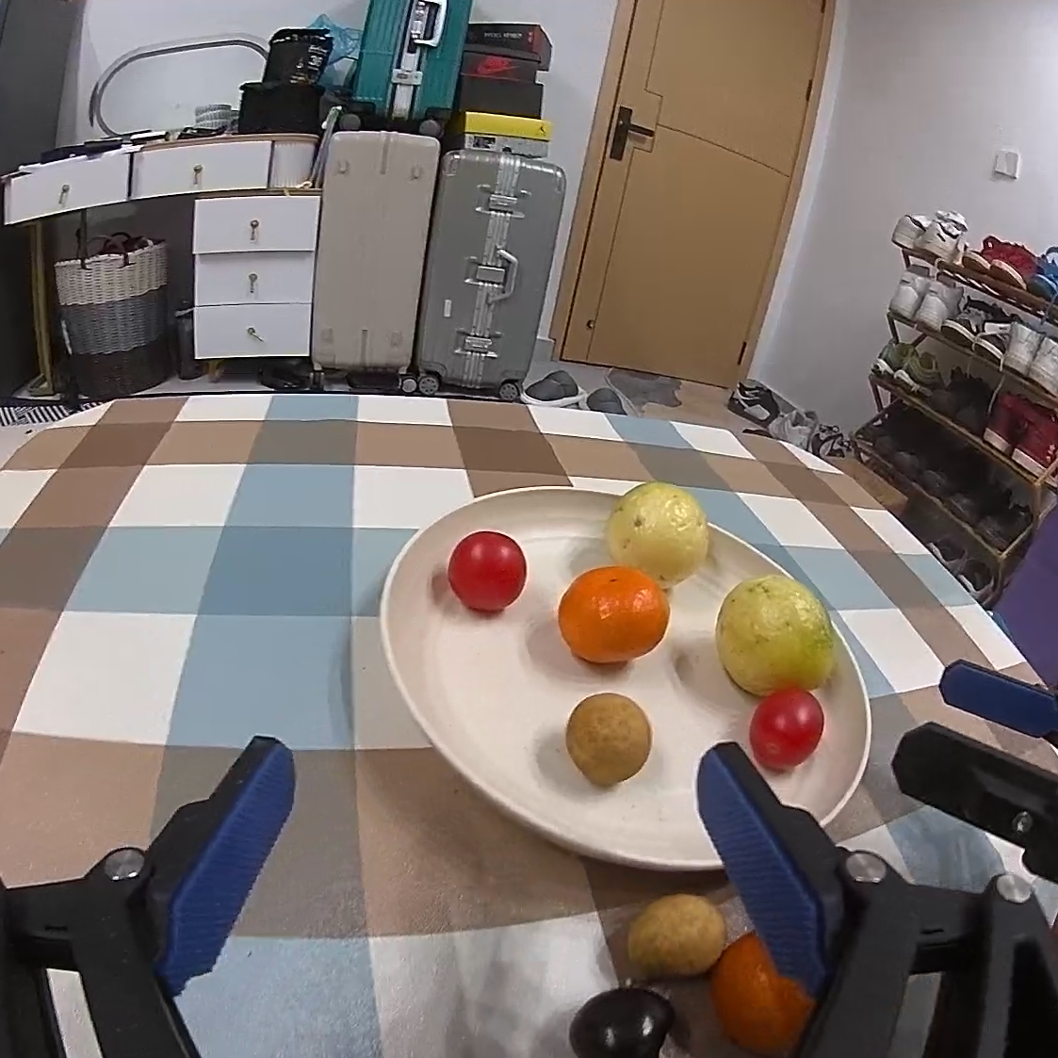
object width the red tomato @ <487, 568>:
34 millimetres.
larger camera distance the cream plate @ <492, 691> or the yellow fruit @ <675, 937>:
The cream plate.
